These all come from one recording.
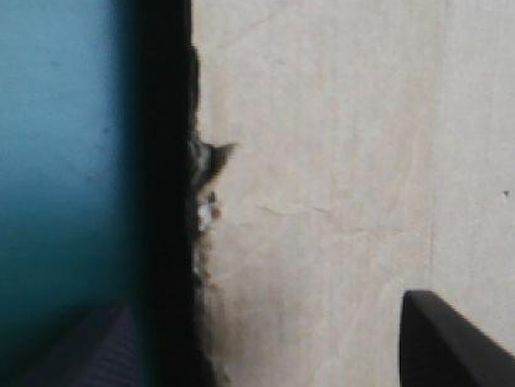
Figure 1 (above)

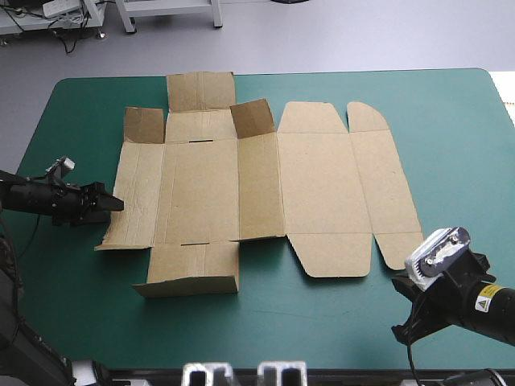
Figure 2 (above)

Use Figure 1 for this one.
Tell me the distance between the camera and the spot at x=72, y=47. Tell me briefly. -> 10.8 centimetres, roughly.
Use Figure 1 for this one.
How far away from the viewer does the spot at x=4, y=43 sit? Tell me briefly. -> Around 10.0 centimetres.
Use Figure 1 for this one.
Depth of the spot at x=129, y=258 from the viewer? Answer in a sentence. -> That's 12.2 centimetres.
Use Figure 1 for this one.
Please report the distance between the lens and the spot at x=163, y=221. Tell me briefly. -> Roughly 12.5 centimetres.
